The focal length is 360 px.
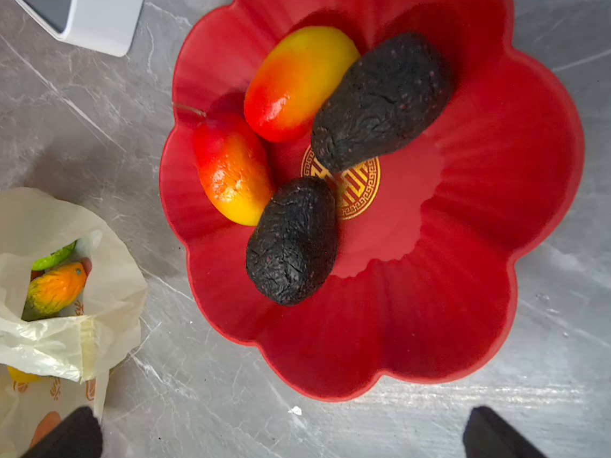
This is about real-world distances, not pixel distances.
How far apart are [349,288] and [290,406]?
117mm

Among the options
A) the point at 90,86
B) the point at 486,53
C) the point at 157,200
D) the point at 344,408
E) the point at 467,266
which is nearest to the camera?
the point at 486,53

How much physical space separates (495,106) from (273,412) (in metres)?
0.27

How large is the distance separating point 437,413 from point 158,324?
0.910 feet

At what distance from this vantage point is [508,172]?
0.18 meters

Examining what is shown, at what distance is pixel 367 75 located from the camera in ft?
0.60

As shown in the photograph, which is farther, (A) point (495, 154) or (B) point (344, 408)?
(B) point (344, 408)

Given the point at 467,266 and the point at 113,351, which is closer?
the point at 467,266

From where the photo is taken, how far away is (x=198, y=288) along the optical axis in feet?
0.89

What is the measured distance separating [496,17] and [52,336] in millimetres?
315

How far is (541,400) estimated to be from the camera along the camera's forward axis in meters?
0.21

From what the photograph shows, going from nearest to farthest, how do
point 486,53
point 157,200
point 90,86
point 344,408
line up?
point 486,53, point 344,408, point 157,200, point 90,86

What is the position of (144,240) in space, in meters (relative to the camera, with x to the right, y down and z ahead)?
(-0.171, 0.011, 0.373)

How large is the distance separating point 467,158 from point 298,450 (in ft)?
0.82

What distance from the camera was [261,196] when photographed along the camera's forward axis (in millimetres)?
250

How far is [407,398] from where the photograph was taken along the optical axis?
25.2 cm

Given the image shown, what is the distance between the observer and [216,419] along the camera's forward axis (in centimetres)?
34.9

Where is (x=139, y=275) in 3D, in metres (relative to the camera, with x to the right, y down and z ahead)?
(-0.148, 0.039, 0.315)

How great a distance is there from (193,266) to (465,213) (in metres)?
0.19

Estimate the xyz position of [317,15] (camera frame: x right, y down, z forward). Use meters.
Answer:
(0.007, -0.128, 0.230)

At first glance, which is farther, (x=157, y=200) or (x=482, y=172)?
(x=157, y=200)

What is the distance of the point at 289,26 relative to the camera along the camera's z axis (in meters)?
0.24

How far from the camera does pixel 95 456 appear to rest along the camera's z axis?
92 mm
